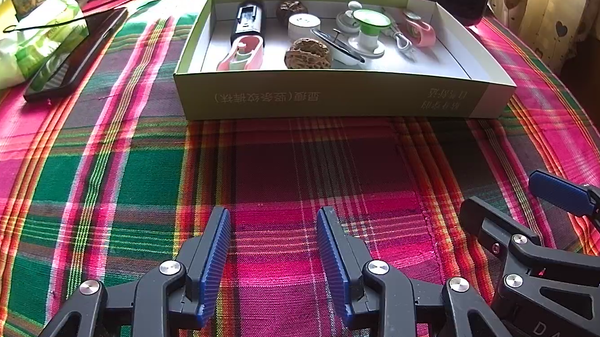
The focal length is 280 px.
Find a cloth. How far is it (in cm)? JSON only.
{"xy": [97, 183], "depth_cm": 14.0}
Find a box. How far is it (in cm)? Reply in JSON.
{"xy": [429, 79], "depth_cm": 14.3}
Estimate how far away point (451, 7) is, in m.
0.26
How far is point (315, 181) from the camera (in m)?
0.14
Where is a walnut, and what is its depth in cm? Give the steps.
Pixel: (306, 53)
Opposite edges: (285, 53), (330, 53)
Size in pixels = 330 - 285 = 45 px
Actual size ≈ 3.0 cm
Distance = focal length × actual size / size in pixels = 280 × 3.0 / 45 = 18.7 cm
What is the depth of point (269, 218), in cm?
12.9
